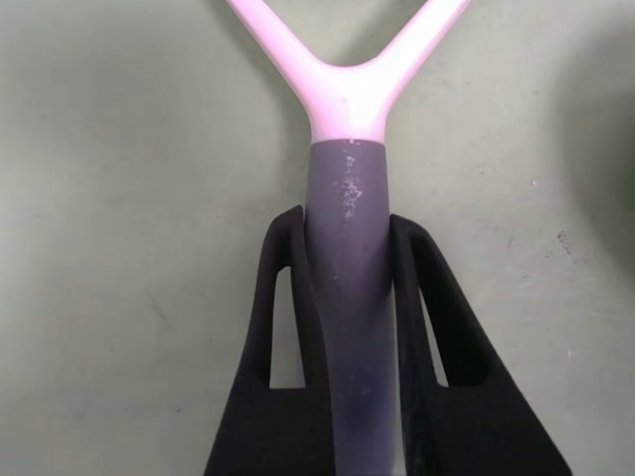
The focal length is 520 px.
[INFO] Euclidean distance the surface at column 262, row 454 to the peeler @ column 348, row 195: 6.3 centimetres
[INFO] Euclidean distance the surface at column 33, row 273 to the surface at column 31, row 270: 0.1 centimetres
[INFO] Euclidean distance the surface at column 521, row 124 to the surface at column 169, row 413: 12.5 centimetres
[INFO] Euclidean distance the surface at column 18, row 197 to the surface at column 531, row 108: 14.5 centimetres
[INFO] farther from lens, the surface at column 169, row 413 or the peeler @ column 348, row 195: the surface at column 169, row 413
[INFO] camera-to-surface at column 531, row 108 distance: 13.9 centimetres
